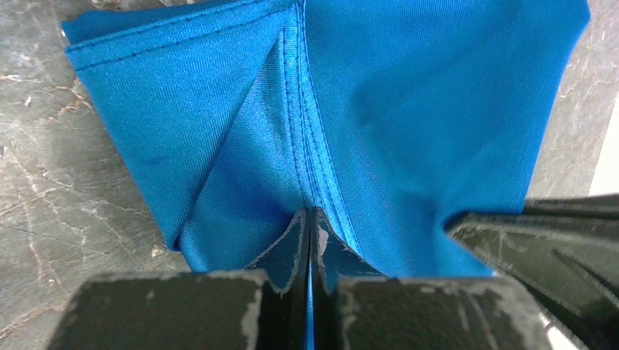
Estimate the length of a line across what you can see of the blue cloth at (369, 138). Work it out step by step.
Actual span ≈ 15.3 cm
Edges: (112, 138), (541, 138)
Span in pixels = 541 − 112 = 429 px
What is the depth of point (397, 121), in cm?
14.9
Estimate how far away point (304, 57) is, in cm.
12.9
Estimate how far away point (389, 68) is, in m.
0.14
